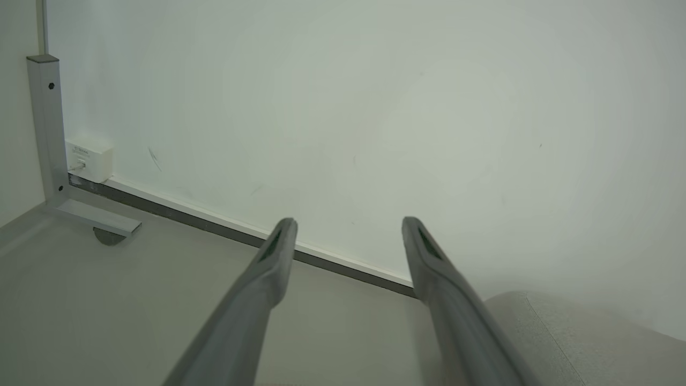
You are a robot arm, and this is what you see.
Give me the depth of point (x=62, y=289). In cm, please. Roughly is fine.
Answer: It's 46 centimetres away.
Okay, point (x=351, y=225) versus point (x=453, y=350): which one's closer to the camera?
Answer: Point (x=453, y=350).
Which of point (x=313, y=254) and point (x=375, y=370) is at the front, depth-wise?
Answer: Point (x=375, y=370), by the look of it.
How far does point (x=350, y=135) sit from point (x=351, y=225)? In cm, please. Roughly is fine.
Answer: Just about 25 centimetres.
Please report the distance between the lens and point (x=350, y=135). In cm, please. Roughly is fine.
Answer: Its depth is about 59 centimetres.
